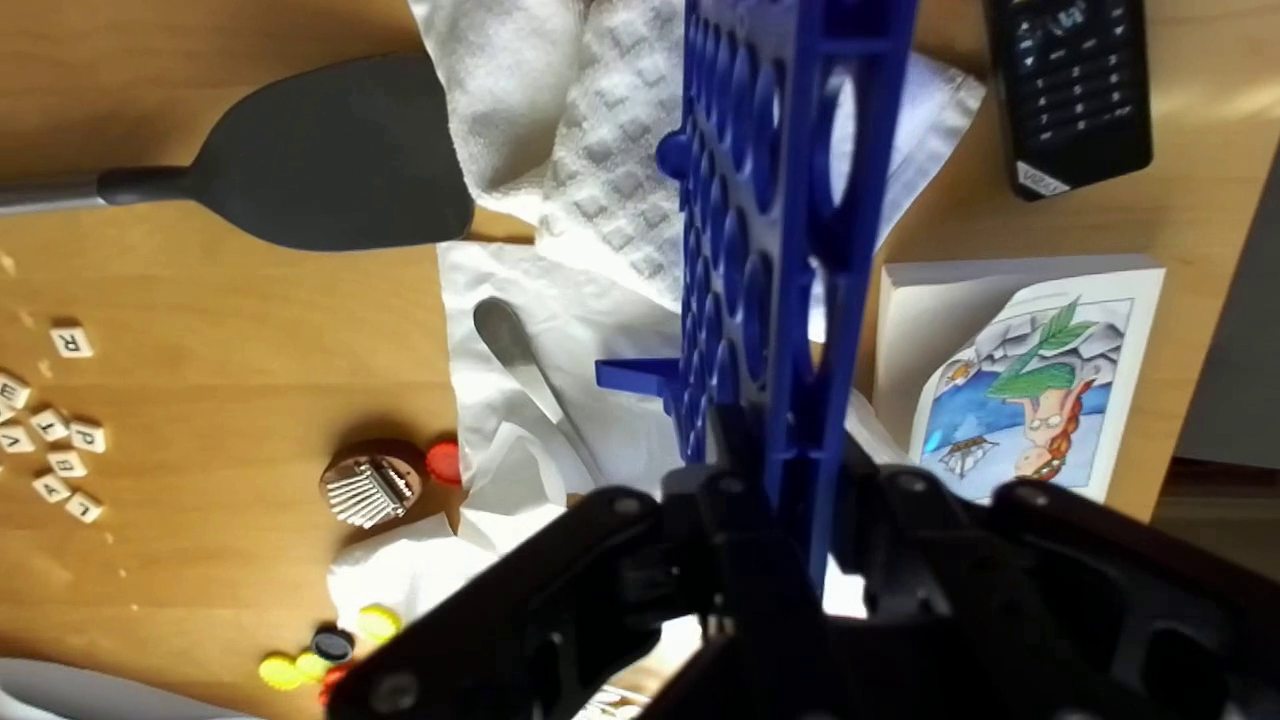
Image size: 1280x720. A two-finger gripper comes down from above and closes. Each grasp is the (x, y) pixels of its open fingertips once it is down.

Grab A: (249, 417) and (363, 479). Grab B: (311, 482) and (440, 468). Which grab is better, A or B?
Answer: B

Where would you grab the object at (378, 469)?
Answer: [[321, 442], [430, 506]]

